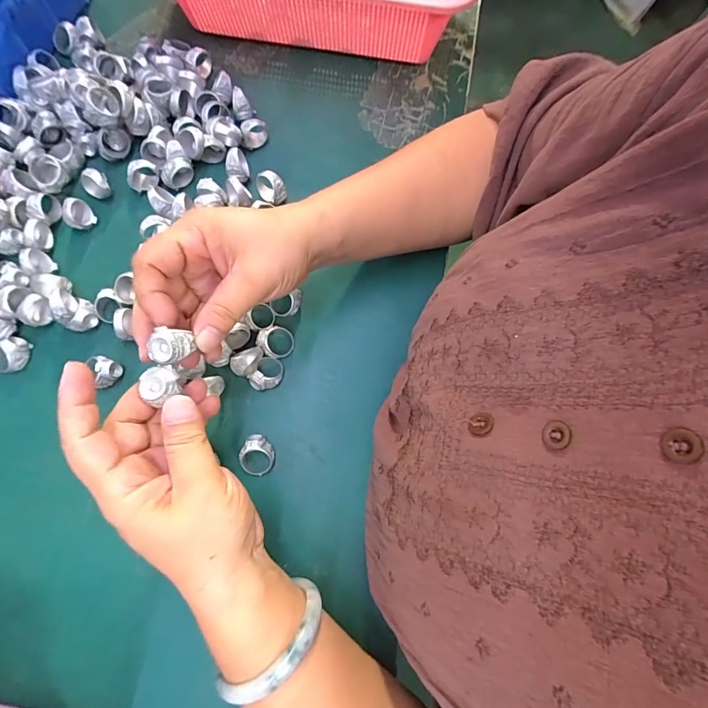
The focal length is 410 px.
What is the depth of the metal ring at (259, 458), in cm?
30.5
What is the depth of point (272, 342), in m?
0.326
